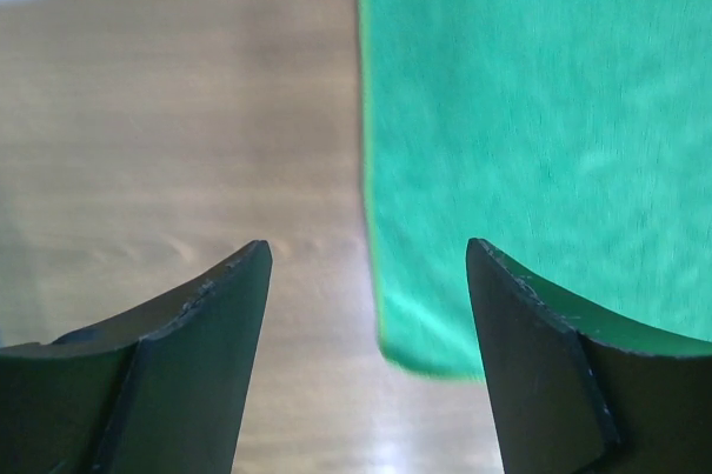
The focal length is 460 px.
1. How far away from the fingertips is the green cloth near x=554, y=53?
Something like 181 mm.
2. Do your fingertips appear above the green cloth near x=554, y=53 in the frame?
No.
